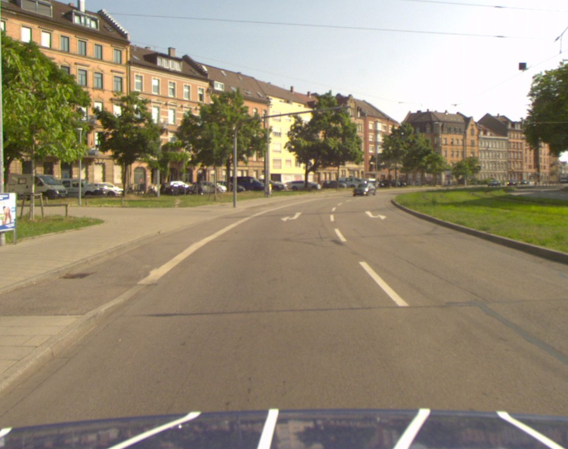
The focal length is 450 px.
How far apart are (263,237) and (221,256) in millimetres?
3148

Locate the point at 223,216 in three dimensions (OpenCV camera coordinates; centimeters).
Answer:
(-310, -43, 2219)

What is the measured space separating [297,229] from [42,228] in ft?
29.2

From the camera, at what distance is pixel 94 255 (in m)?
10.4

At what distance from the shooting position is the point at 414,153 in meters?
77.4

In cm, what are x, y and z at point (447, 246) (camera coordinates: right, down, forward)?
(393, 51, 1103)

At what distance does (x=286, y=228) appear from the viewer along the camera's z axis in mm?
16516

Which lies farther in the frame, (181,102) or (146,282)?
(181,102)

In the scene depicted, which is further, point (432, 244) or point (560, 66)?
point (560, 66)

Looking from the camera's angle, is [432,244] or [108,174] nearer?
[432,244]

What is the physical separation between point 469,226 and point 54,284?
38.8 ft

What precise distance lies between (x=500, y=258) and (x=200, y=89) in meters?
58.1

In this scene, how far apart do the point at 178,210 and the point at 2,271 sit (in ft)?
53.0

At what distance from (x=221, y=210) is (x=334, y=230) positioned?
1213 cm

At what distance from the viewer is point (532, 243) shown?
1026 centimetres

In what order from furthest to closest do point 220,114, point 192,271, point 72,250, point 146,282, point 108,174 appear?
point 108,174 > point 220,114 > point 72,250 > point 192,271 > point 146,282

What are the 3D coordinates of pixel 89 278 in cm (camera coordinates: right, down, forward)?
(-372, 100, 851)

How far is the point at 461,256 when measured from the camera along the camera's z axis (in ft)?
31.7

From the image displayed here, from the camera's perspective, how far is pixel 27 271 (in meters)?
8.41

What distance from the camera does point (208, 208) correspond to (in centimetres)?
2662

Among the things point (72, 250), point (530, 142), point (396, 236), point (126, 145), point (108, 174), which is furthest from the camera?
point (530, 142)

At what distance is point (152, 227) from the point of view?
16.8 m

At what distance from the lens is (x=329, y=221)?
1878 cm
